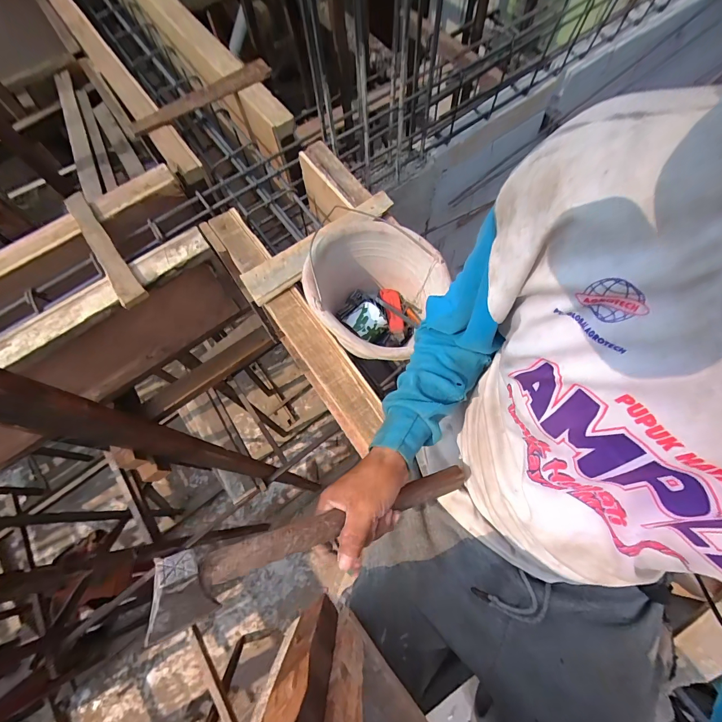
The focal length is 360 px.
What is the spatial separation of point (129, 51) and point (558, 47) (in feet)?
6.03

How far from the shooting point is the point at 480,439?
437 mm

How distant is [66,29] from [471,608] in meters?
1.97

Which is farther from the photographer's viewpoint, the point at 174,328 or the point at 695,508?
the point at 174,328

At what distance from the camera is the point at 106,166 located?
5.014ft

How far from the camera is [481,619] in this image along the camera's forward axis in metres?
0.48

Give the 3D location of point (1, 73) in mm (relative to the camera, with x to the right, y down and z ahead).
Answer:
(-1802, -1442, 1828)

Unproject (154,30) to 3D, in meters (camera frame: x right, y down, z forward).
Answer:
(-0.825, -1.322, 1.459)

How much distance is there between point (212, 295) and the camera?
969mm

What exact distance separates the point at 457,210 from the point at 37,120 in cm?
204.8

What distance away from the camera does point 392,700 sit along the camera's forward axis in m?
0.43

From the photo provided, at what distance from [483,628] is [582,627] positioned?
0.12 metres

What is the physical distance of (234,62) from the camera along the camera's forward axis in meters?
1.18

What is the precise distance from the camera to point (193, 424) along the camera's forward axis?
7.288ft

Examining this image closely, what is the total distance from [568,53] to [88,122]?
1.99m

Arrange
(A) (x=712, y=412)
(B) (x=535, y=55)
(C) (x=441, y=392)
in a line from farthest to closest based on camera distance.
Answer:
(B) (x=535, y=55)
(C) (x=441, y=392)
(A) (x=712, y=412)

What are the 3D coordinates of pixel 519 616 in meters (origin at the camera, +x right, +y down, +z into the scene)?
(0.199, 0.322, 0.458)

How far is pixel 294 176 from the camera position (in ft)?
3.42

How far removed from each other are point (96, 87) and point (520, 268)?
92.20 inches

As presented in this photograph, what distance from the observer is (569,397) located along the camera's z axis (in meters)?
0.27

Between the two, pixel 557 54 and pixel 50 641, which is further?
pixel 50 641

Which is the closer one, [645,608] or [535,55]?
[645,608]

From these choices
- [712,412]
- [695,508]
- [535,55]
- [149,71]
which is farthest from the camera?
[149,71]
